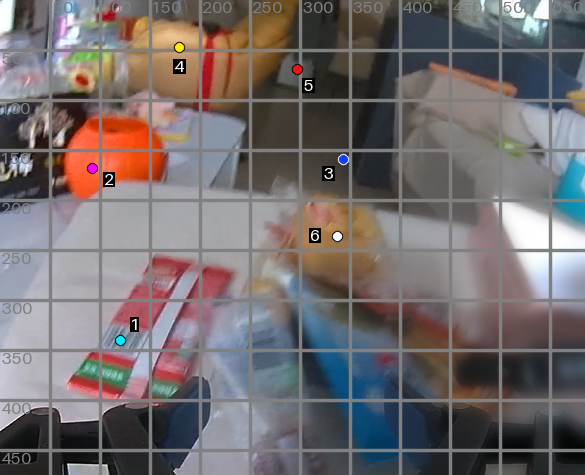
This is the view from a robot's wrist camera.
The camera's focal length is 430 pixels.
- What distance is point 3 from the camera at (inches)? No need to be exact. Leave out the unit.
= 93
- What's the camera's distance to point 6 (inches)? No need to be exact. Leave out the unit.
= 11
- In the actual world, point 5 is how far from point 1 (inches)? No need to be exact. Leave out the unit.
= 156
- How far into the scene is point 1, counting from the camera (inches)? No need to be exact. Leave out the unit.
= 9
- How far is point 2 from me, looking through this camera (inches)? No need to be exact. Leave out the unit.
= 21
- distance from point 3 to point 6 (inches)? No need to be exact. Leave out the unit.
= 84
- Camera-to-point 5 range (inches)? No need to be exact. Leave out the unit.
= 151
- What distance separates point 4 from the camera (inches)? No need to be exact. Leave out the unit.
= 61
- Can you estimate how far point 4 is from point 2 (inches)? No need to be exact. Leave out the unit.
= 49
